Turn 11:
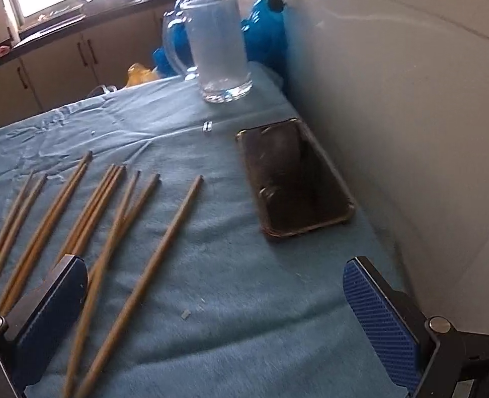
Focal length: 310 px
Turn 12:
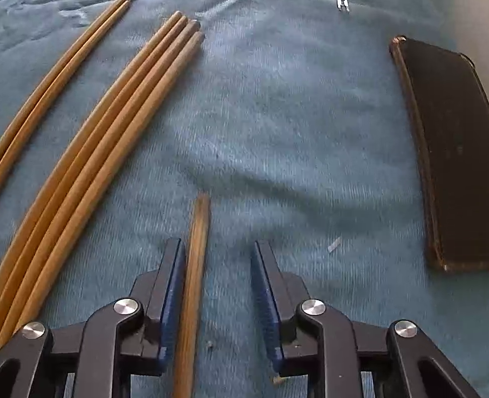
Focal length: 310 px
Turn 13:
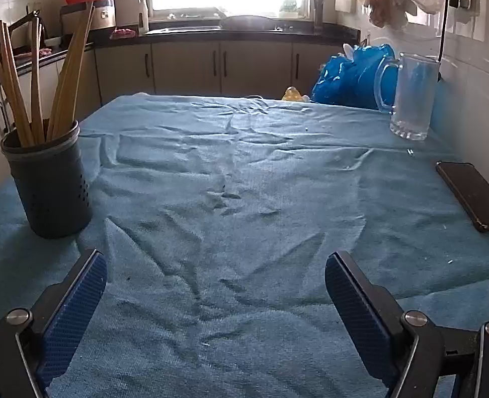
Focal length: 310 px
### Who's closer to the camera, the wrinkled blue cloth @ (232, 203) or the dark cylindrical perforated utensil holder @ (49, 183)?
the dark cylindrical perforated utensil holder

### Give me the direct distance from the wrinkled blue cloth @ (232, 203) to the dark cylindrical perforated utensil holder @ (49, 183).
around 19 centimetres

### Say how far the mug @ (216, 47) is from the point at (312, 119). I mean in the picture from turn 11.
around 31 centimetres

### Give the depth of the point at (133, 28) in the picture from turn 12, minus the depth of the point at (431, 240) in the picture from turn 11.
-15 centimetres

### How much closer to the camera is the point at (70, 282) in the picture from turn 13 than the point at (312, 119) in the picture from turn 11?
56 centimetres

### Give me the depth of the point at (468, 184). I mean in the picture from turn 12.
around 14 centimetres

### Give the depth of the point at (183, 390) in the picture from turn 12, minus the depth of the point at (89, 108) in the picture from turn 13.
-142 centimetres

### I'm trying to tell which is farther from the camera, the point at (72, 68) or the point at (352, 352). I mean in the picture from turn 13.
the point at (72, 68)

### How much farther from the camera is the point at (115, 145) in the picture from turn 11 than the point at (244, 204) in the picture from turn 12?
25 centimetres

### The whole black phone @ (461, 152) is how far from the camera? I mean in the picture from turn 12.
around 15 centimetres

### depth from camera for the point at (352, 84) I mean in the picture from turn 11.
around 42 centimetres

